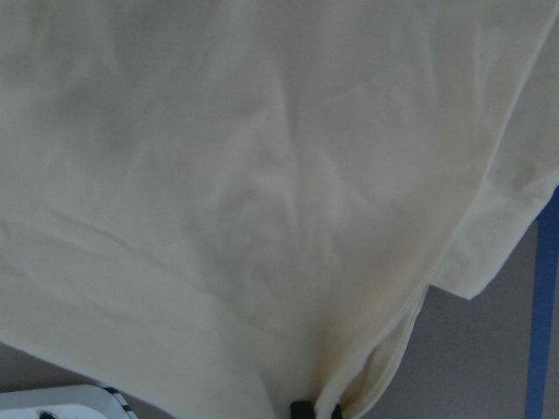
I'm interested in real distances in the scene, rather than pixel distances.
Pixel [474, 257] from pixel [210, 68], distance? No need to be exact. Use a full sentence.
The real-world distance between pixel [474, 257] and pixel [210, 68] is approximately 0.15 meters.
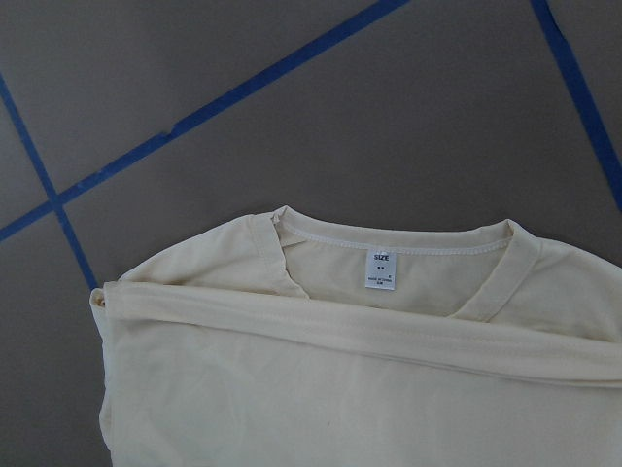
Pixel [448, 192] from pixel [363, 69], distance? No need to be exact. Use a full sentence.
The real-world distance between pixel [448, 192] and pixel [363, 69] is approximately 0.10 meters.
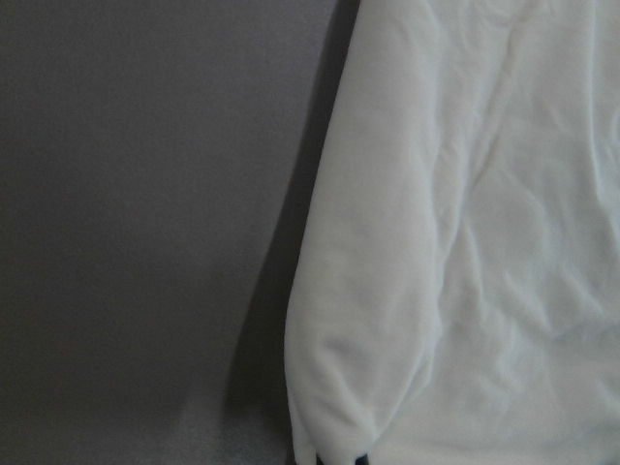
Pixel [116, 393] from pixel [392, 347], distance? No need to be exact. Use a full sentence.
The real-world distance between pixel [116, 393] and pixel [392, 347] is approximately 0.08 meters.
